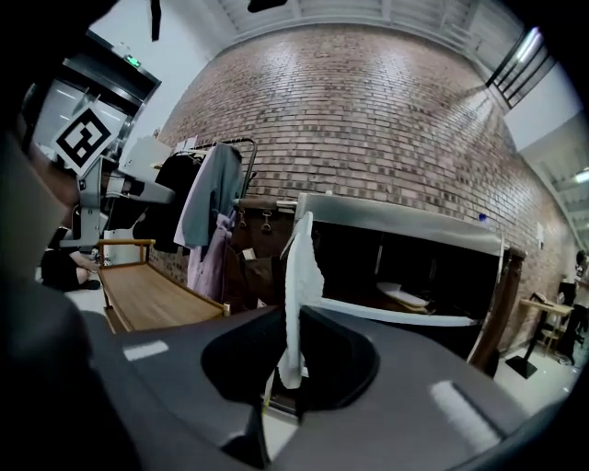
I'd like to know how much farther the surface at (x=244, y=168) is than the surface at (x=352, y=310) from where the camera is.
Answer:
about 0.642 m
For the surface at (x=245, y=173) and the surface at (x=334, y=156), how much farther from the camera is the first?
Answer:
about 0.144 m
Ranking the surface at (x=169, y=273) and the surface at (x=386, y=168) by distance from the camera, which comes out farther?
Answer:
the surface at (x=169, y=273)
